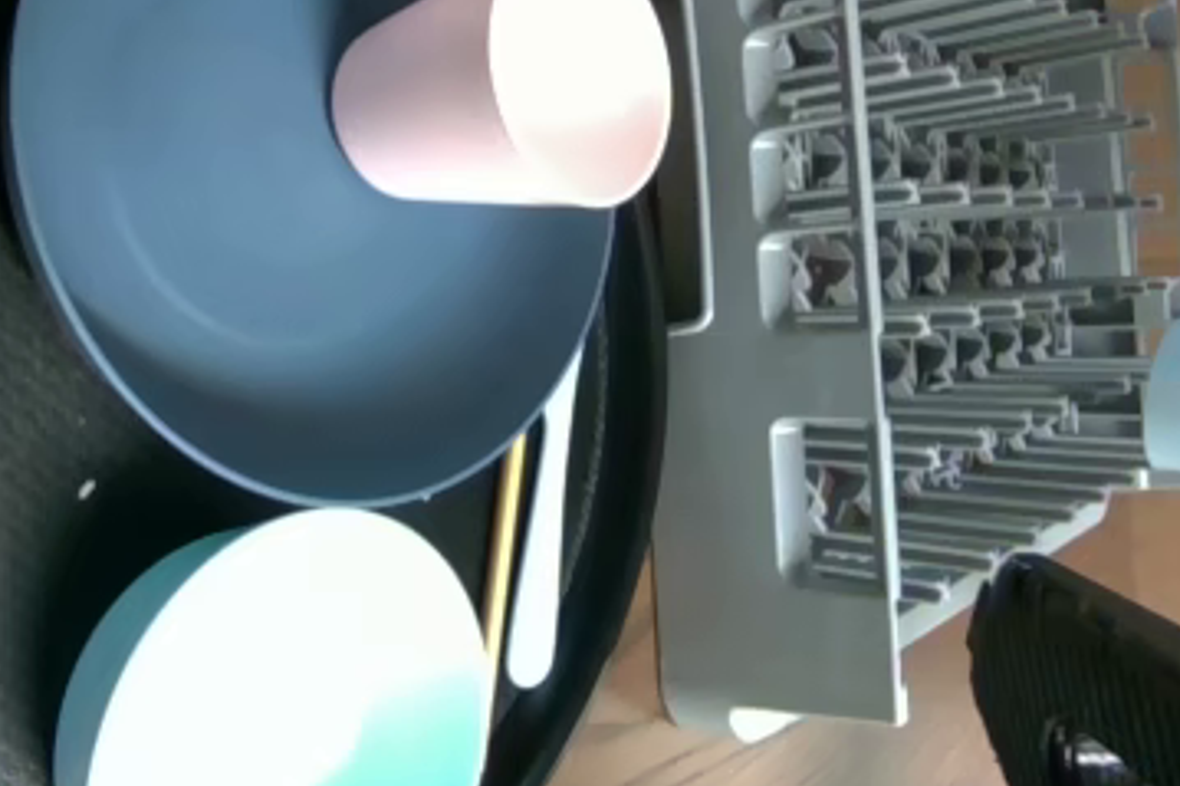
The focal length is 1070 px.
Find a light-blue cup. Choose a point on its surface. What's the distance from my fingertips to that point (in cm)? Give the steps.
Where the fingertips would meet: at (464, 615), depth ~ 9.5 cm
Light-blue cup: at (281, 675), depth ~ 30.6 cm
Ahead = object depth - fingertip depth = 30.6 - 9.5 = 21.1 cm
Right of the fingertips ~ -5.5 cm
Down from the fingertips ~ 9.2 cm
Distance = sqrt(ahead**2 + right**2 + down**2) = sqrt(21.1**2 + (-5.5)**2 + 9.2**2) = 23.7 cm
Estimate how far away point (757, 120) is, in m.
0.413
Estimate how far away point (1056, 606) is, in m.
0.084
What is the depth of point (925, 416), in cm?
58.1
